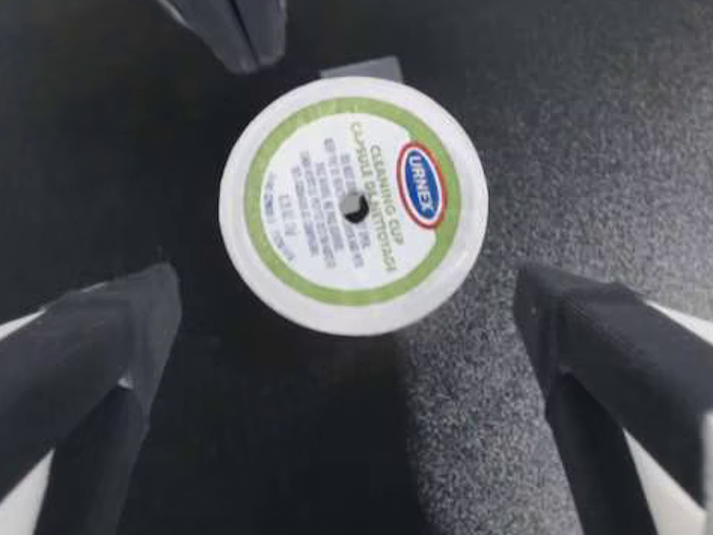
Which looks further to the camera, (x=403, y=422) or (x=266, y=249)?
(x=403, y=422)

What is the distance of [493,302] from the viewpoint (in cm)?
21.3

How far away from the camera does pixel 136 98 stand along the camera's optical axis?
0.737 ft

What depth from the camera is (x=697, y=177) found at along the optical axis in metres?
0.219

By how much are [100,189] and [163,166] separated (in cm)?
1.5

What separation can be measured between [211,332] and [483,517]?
0.231 feet

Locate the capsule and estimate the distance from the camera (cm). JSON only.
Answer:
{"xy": [354, 204], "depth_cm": 18.0}

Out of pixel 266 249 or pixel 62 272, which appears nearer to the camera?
pixel 266 249

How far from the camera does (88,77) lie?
0.741ft

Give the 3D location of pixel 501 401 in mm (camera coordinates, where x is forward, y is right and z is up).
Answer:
(209, 31, -29)

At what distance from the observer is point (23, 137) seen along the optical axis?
22.3cm

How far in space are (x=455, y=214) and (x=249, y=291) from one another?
5.8 centimetres

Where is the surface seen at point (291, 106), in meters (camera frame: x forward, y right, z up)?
(0.183, -0.012, 0.031)

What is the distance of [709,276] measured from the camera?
0.702 feet

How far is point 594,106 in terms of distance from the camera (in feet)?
0.731

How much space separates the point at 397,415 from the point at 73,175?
9.2 centimetres

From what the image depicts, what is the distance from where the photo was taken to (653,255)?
21.5 cm
